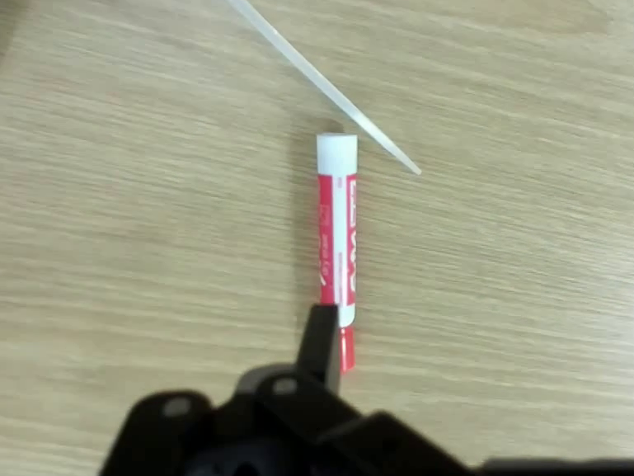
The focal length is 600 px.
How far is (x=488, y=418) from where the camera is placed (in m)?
0.327

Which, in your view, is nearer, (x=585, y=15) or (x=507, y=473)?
(x=507, y=473)

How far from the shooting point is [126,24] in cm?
27.4

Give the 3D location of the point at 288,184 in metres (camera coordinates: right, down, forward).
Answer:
(-0.013, -0.025, 0.292)

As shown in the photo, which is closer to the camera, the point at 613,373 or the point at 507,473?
the point at 507,473

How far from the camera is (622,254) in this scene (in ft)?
1.003

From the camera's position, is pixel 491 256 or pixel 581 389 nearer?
pixel 491 256

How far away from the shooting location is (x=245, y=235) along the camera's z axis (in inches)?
11.70

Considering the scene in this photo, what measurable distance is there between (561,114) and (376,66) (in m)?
0.094

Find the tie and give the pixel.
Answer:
[303,66]

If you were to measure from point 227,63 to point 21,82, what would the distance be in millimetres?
87

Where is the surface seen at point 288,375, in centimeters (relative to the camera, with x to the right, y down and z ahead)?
(-0.5, 2.7, 11.7)

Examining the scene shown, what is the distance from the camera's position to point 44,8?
0.892ft

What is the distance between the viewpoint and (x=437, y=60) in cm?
27.9

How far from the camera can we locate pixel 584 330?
316 millimetres

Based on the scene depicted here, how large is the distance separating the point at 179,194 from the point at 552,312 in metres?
0.200

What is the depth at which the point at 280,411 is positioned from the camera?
0.354ft

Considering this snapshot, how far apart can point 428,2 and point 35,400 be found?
26.9cm
